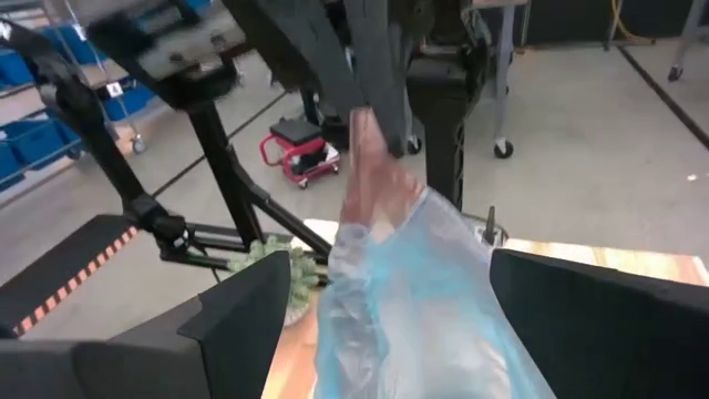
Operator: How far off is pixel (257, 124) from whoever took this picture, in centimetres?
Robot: 339.0 cm
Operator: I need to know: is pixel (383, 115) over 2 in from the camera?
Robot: yes
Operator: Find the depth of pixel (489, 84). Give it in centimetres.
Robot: 235.5 cm
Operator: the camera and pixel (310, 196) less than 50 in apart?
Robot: no
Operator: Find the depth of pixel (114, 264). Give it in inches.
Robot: 80.5 in
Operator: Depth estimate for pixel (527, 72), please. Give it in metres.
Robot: 3.519 m
